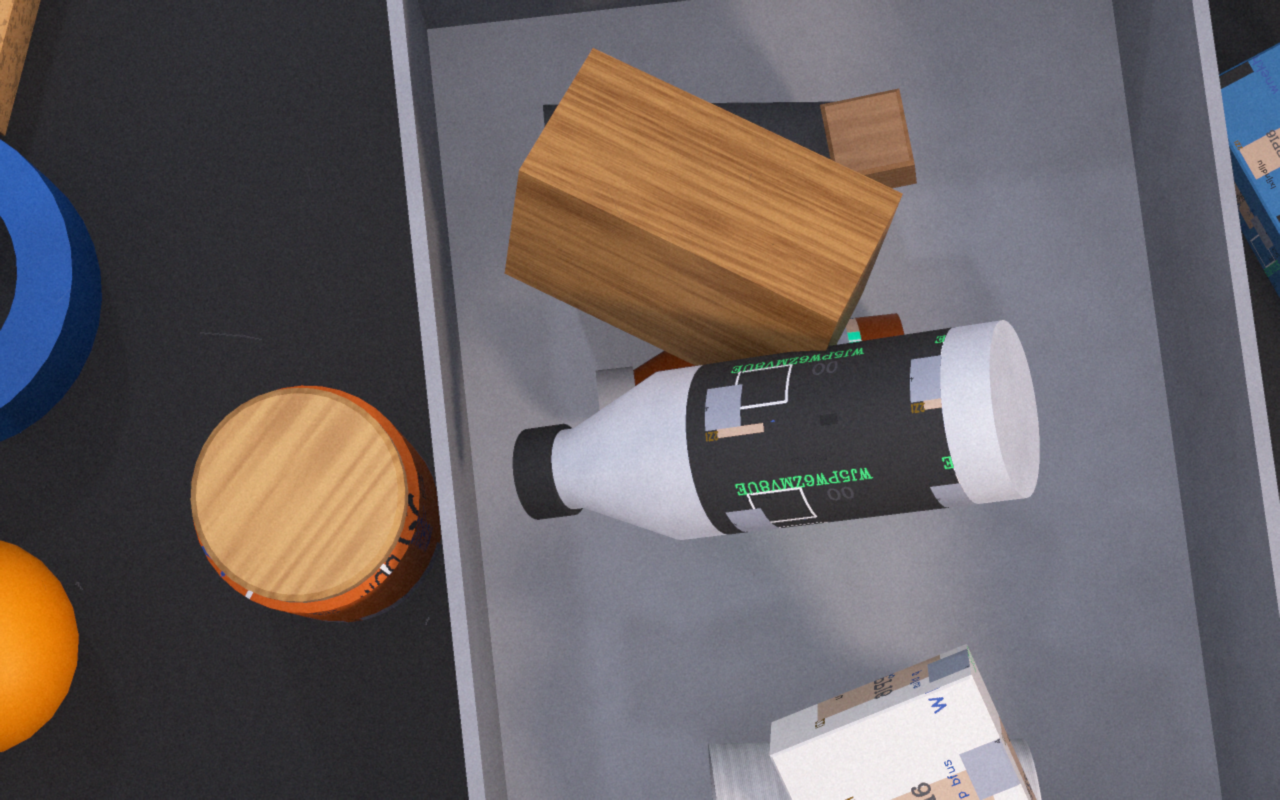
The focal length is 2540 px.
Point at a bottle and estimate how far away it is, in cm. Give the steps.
Pixel: (799, 438)
Edges: (514, 480), (1035, 406)
Span in pixels = √((1035 - 514)² + (480 - 406)²) = 526 px
Physical span ≈ 16.7 cm
Depth = focal length × physical span / span in pixels = 2540 × 16.7 / 526 = 80.6 cm
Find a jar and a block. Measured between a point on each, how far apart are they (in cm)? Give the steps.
Jar: pixel (316, 505), depth ≈ 78.8 cm
Block: pixel (691, 222), depth ≈ 77.5 cm
Offset in the image plane ≈ 14.5 cm
Depth offset = 78.8 - 77.5 = 1.3 cm
Straight-line distance = √(offset in the image plane² + depth offset²) = √(14.5² + 1.3²) = 14.6 cm
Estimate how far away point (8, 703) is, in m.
0.845
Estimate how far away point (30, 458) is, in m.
0.915
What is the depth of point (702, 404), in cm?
78.3
